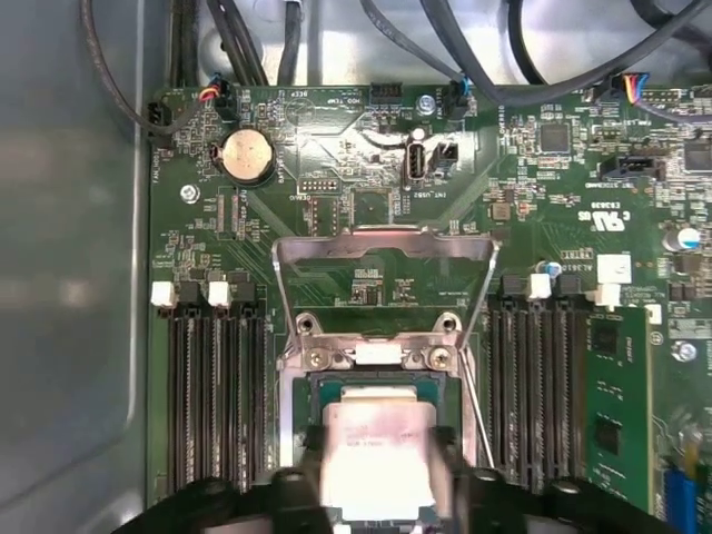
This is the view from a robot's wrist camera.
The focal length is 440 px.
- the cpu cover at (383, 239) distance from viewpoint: 6.7 inches
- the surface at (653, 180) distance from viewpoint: 6.9 inches
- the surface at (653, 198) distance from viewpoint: 6.9 inches
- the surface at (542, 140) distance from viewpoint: 6.9 inches
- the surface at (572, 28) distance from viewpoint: 7.5 inches
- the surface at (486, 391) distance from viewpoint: 6.7 inches
